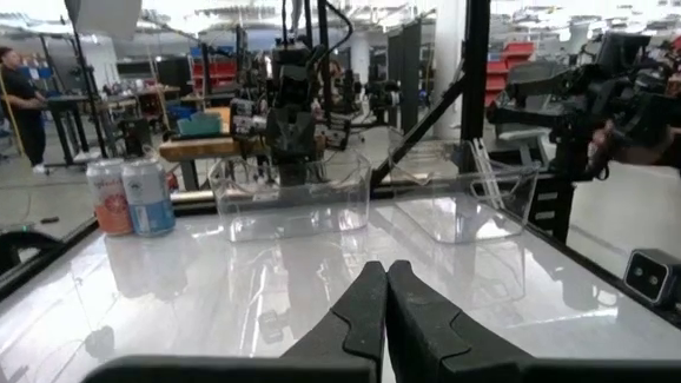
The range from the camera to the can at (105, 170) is 24.9 inches.
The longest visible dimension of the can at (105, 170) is 5.1 inches.
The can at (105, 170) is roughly 2.0 inches across.
